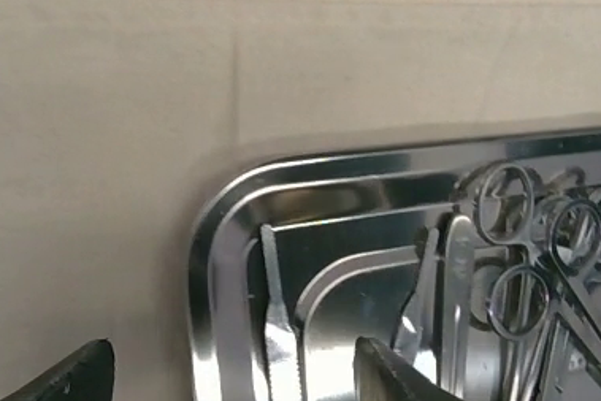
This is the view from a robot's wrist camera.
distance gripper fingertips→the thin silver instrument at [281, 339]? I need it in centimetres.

4.3 cm

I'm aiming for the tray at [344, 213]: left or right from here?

Right

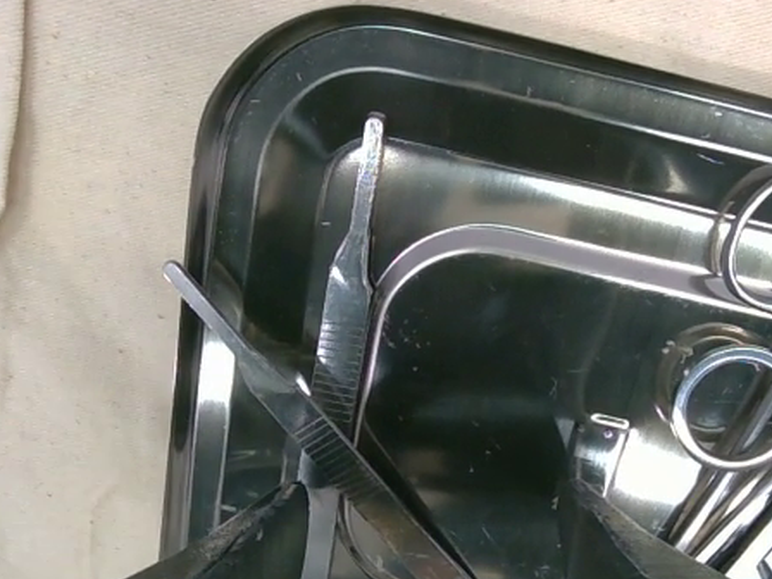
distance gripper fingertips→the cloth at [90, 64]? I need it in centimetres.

11.1 cm

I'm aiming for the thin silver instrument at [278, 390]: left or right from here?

Left

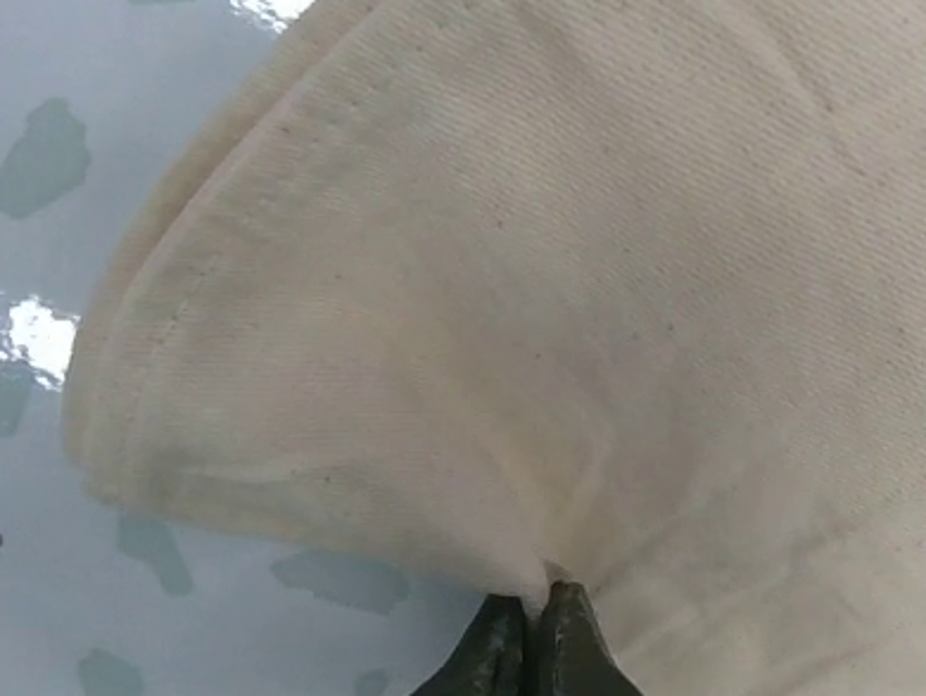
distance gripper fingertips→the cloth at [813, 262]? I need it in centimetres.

6.7 cm

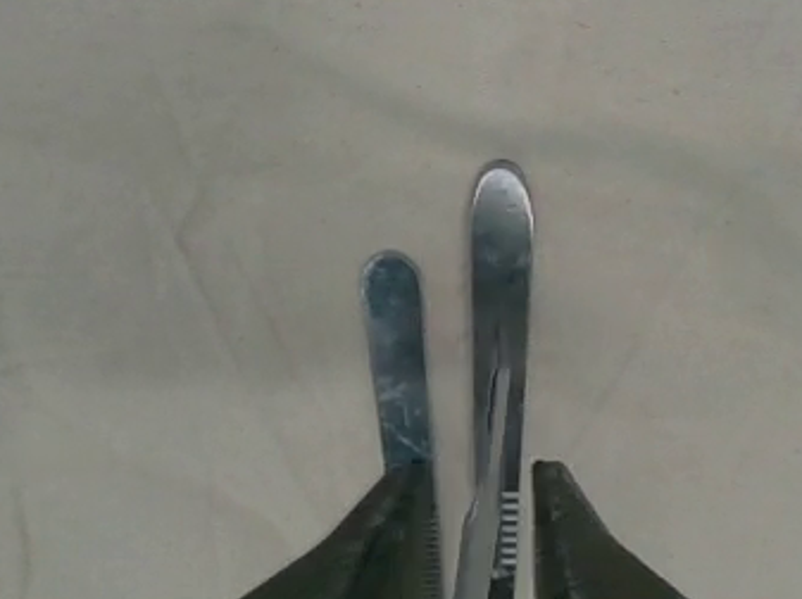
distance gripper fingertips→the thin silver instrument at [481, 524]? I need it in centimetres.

4.5 cm

